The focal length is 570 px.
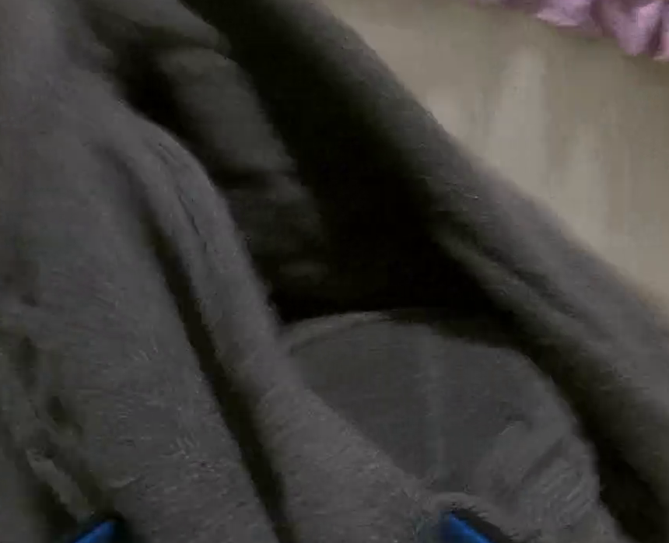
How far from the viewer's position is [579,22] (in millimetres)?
362

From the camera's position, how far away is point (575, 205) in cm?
42.8

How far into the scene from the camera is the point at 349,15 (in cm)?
49.2

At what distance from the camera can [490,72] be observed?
1.421 ft

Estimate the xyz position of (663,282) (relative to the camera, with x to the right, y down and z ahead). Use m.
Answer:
(0.249, -0.004, 0.393)

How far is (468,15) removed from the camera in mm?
422

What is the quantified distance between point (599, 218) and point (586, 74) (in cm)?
11.0

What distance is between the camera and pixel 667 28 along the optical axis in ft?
0.98

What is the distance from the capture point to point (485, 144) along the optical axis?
46.2cm

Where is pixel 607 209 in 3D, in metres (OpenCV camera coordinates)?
(0.206, -0.055, 0.409)

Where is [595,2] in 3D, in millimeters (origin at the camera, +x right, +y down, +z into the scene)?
(179, -194, 346)

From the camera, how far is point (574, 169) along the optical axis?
16.45 inches

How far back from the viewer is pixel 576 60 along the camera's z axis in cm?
38.0
